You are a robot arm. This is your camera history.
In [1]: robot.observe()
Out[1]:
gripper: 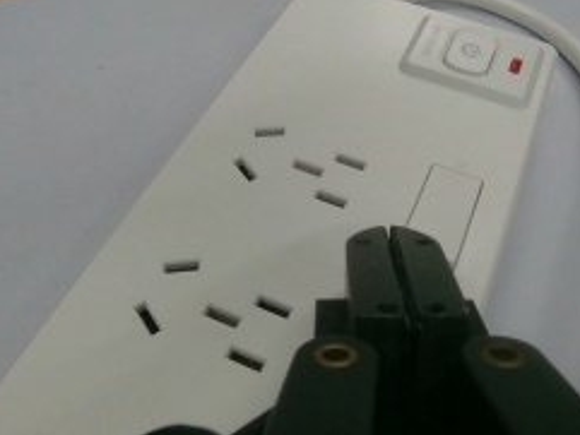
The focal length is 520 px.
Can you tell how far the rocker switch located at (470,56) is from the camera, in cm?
15.2
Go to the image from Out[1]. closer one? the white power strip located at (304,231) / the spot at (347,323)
spot at (347,323)
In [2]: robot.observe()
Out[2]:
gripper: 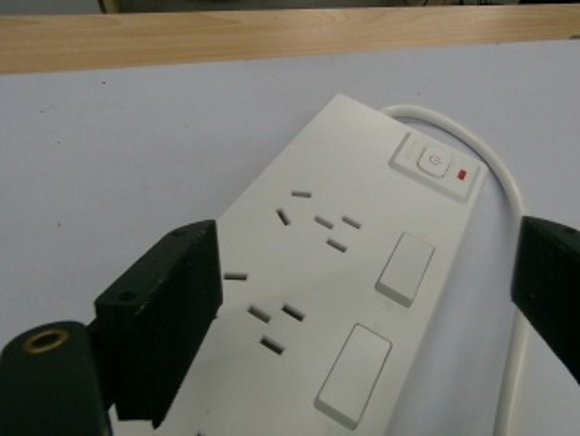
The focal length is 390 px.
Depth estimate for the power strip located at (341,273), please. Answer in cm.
14.1
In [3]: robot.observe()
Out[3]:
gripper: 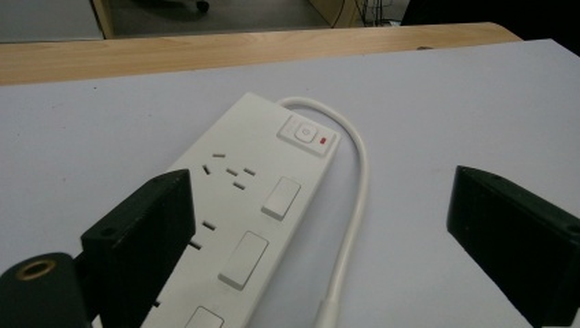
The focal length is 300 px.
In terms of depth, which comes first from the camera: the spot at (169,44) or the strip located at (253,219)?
strip located at (253,219)
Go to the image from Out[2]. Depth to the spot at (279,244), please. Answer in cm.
14.6
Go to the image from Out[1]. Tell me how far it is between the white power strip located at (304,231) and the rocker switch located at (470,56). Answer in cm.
7.6
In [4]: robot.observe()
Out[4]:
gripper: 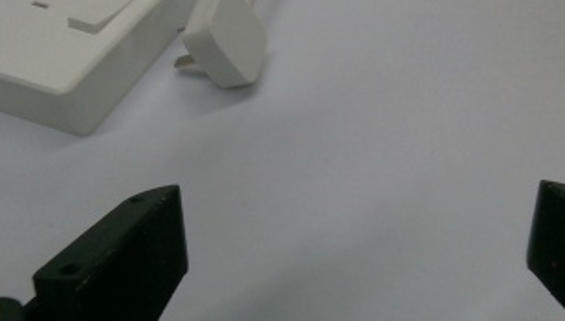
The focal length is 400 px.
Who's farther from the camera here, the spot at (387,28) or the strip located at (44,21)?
spot at (387,28)
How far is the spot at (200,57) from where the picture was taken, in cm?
17.5
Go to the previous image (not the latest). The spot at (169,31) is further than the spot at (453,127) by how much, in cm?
106.0
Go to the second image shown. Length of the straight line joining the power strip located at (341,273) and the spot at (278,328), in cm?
3.0
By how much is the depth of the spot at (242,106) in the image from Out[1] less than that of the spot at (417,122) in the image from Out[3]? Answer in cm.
14.7
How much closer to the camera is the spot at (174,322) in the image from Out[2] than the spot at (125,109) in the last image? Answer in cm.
11.0
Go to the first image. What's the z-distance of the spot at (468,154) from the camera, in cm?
13.6
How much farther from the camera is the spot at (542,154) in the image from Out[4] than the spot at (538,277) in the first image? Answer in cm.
3.0
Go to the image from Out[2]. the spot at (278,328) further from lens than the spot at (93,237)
nope
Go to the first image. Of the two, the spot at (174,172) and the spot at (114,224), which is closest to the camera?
spot at (174,172)
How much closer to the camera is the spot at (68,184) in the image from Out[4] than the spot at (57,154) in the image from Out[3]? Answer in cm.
4.2
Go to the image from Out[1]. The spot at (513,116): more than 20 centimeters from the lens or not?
nope
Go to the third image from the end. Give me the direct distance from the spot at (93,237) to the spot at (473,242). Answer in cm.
17.1
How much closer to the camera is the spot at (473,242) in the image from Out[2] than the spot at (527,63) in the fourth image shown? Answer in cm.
2.9
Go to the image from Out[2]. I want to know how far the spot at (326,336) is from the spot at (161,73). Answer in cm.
18.4
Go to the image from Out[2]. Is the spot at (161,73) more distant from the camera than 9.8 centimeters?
yep
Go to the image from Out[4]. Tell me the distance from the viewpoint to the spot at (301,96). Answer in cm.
19.2
